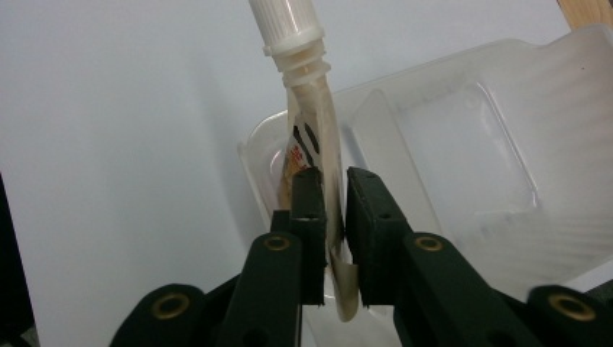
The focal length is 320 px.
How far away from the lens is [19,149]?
0.221 m

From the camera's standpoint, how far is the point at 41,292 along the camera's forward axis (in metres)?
0.208

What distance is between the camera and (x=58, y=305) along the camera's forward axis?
0.681 feet

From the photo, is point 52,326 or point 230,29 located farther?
point 230,29

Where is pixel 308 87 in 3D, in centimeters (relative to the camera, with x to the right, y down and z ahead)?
(0.1, -2.4, 9.0)

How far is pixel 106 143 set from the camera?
9.02 inches

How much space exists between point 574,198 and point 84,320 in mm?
362

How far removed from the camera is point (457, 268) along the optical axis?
0.062 m

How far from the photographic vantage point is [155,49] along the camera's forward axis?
9.68 inches

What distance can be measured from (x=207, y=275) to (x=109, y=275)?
0.217ft

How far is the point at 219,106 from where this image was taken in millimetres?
244

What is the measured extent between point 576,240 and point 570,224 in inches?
0.60

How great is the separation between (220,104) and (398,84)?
0.148 meters

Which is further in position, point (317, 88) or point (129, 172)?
point (129, 172)

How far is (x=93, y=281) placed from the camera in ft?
0.697

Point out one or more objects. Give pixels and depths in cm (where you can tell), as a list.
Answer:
- clear plastic tub (470, 145)
- spouted pouch (313, 109)
- white screw cap (286, 22): 8.5 cm

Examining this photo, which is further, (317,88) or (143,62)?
(143,62)

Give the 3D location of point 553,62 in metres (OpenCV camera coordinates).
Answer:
(0.173, -0.077, 0.218)
